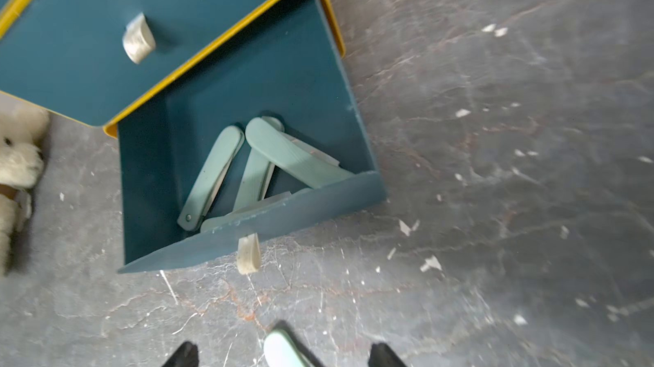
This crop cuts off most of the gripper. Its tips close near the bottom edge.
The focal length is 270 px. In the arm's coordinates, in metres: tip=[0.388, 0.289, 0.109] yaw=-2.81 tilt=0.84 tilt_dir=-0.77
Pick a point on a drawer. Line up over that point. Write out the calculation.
Drawer: pixel (275, 72)
Going straight down, the gripper lands at: (355, 318)
Error right in the image ≈ -0.055 m
Error up in the image ≈ 0.184 m
Image right, in the arm's axes = (cos(yaw), sin(yaw)) = (cos(-2.81), sin(-2.81)) = (-0.946, -0.326)
Image up, in the arm's axes = (-sin(yaw), cos(yaw)) = (0.326, -0.946)
Move = error right × image right + error up × image up = -0.055 × (-0.946, -0.326) + 0.184 × (0.326, -0.946) = (0.112, -0.156) m
New position = tip + move = (0.388, 0.289) + (0.112, -0.156) = (0.500, 0.133) m
Length of the move = √(0.112² + (-0.156)²) = 0.192 m
Lined up before moving (within 0.02 m)? 0.192 ≥ 0.02, so no
